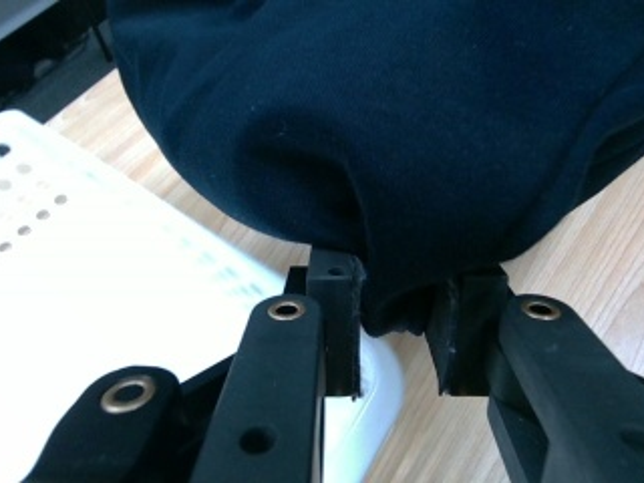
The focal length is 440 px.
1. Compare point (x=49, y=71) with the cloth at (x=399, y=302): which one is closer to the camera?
the cloth at (x=399, y=302)
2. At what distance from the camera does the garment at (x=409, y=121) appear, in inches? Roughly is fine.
approx. 3in
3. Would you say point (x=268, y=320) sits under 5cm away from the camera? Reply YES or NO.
NO
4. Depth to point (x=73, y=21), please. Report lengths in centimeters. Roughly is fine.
approx. 186cm
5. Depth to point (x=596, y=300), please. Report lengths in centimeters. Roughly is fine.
approx. 20cm
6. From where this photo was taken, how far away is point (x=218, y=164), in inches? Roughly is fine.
approx. 4in
